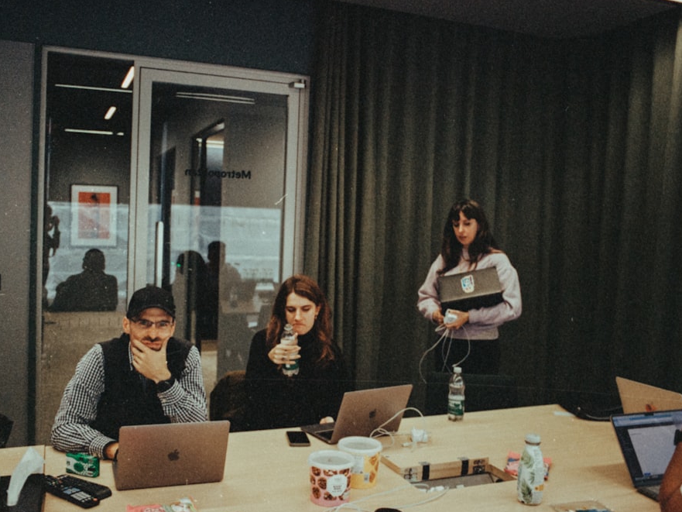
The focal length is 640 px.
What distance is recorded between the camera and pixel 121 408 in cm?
217

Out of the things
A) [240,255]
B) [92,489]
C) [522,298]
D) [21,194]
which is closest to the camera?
[92,489]

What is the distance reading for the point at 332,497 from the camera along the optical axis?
1627 millimetres

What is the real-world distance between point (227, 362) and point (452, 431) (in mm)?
1910

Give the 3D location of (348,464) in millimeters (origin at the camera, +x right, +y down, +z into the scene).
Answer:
(20, 538, 1648)

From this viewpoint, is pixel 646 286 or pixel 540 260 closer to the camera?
pixel 646 286

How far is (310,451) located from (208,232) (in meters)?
2.07

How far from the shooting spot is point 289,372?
8.56 feet

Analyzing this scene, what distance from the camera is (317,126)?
3.90 meters

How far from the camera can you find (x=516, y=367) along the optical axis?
461cm

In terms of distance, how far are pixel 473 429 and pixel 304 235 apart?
1.93 m

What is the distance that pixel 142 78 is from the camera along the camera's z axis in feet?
11.8

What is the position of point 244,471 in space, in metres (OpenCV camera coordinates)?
(-0.28, 0.62, 1.84)

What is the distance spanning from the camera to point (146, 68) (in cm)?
360

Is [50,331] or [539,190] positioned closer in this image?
[50,331]

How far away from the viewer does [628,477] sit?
1.95 m

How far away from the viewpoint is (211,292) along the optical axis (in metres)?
3.90

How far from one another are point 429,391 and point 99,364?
141 centimetres

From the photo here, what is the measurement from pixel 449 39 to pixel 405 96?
531mm

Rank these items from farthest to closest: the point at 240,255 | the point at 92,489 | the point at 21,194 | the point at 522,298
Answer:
the point at 522,298 → the point at 240,255 → the point at 21,194 → the point at 92,489

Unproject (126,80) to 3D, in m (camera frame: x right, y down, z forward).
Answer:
(-1.22, -1.00, 3.59)

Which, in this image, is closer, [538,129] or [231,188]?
[231,188]

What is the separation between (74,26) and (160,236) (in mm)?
1219
